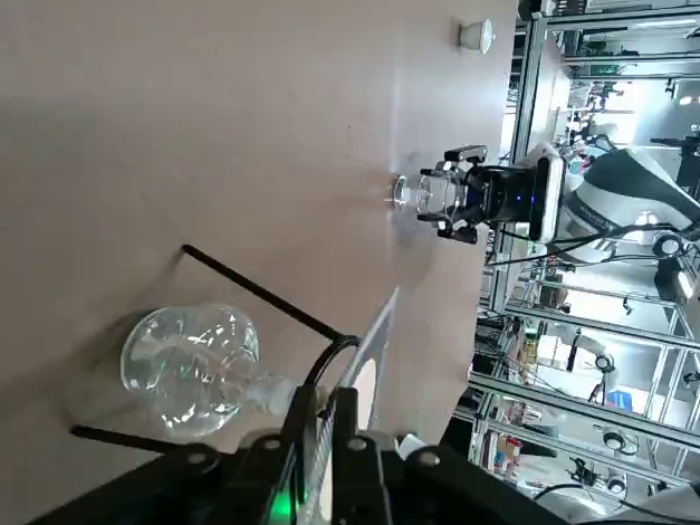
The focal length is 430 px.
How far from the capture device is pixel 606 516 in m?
0.610

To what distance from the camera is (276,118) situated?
0.337m

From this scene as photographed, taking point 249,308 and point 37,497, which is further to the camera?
point 249,308

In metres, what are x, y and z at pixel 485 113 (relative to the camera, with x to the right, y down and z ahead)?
(0.308, -0.340, 0.987)

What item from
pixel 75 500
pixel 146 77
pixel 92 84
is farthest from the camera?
pixel 146 77

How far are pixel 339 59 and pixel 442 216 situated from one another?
25.7cm

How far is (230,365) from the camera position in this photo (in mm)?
245

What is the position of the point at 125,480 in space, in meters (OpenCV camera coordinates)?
(-0.050, 0.048, 0.094)

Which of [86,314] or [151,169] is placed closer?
[86,314]

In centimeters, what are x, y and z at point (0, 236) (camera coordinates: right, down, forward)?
(-15.0, -1.1, 18.5)

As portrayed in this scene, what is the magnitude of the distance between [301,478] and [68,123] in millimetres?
191

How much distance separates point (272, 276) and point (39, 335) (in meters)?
0.182

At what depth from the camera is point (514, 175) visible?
0.583 meters

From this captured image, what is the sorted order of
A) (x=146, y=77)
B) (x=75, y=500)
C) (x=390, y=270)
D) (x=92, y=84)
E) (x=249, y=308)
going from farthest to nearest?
(x=390, y=270) → (x=249, y=308) → (x=146, y=77) → (x=92, y=84) → (x=75, y=500)

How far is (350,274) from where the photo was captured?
19.64 inches

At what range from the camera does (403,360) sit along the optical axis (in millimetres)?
739

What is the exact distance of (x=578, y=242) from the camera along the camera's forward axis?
622 millimetres

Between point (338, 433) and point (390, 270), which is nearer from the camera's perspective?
point (338, 433)

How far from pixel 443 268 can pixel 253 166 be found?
2.046 feet

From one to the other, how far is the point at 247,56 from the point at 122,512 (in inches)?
11.28

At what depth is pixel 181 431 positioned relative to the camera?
236 mm

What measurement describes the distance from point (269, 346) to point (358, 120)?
25.0cm

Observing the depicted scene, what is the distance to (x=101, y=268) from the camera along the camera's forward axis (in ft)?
0.748
